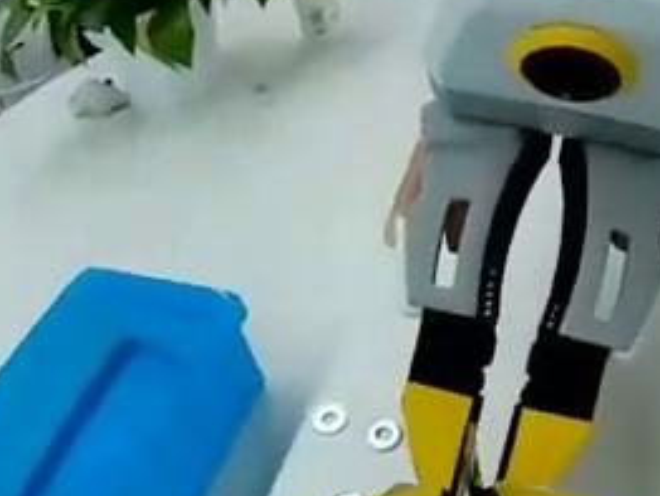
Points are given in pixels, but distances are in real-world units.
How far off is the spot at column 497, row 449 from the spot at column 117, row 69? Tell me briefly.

Roughly 66.8 cm.

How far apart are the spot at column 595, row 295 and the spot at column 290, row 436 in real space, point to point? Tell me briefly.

~15.7 cm

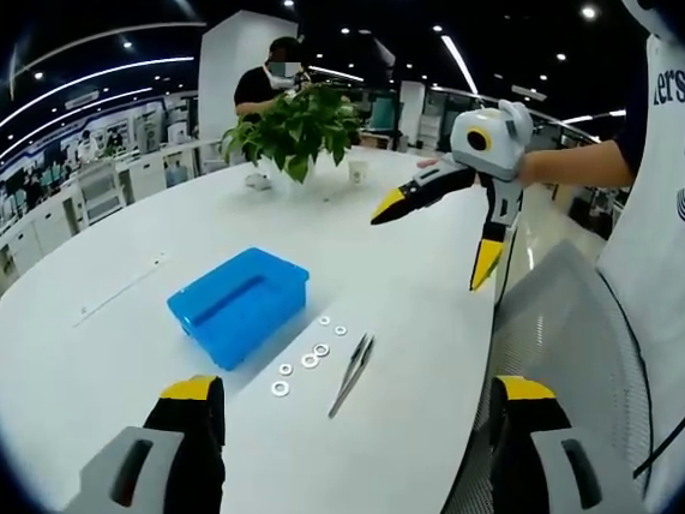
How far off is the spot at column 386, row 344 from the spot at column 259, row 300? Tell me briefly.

Roughly 19.2 cm.

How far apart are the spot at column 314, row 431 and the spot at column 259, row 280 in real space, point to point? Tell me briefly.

~25.8 cm

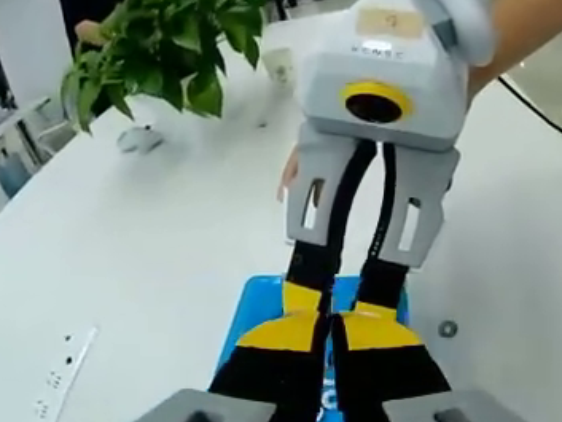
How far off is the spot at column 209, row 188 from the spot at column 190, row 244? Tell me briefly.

Roughly 11.1 cm.

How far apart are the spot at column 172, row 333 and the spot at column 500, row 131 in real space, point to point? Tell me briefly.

~48.8 cm

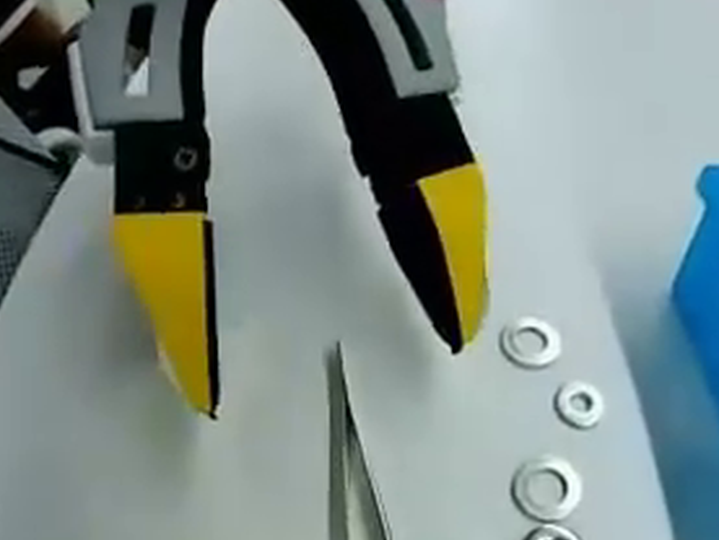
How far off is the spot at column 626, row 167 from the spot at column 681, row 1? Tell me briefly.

Roughly 41.0 cm.

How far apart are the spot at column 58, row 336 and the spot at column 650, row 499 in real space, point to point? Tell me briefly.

~20.6 cm

